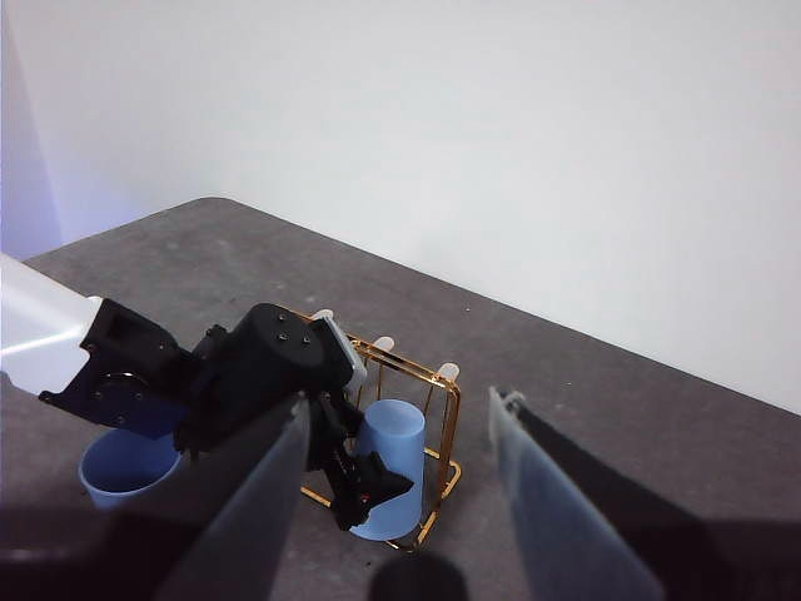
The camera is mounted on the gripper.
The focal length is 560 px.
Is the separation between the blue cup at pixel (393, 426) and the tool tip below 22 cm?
Nope.
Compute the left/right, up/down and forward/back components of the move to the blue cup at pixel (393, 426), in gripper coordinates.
Left by 1.3 cm, down by 16.2 cm and forward by 24.3 cm.
